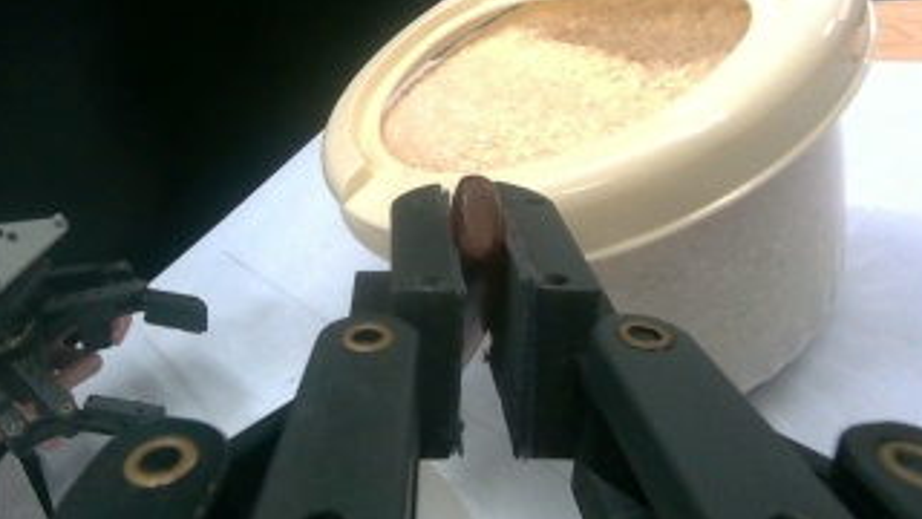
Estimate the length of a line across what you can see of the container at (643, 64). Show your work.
Physical span ≈ 18.5 cm
Opposite edges: (439, 4), (840, 151)
Span in the image = √((840 − 439)² + (151 − 4)²) = 427 px
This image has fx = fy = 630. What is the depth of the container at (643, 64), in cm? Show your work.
Distance = focal length × physical span ÷ span in the image = 630 × 18.5 ÷ 427 = 27.3 cm
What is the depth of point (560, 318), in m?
0.077
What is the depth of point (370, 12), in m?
1.439
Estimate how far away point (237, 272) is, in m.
0.519
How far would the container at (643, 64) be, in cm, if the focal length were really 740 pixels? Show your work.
Distance = focal length × physical span ÷ span in the image = 740 × 18.5 ÷ 427 = 32.1 cm
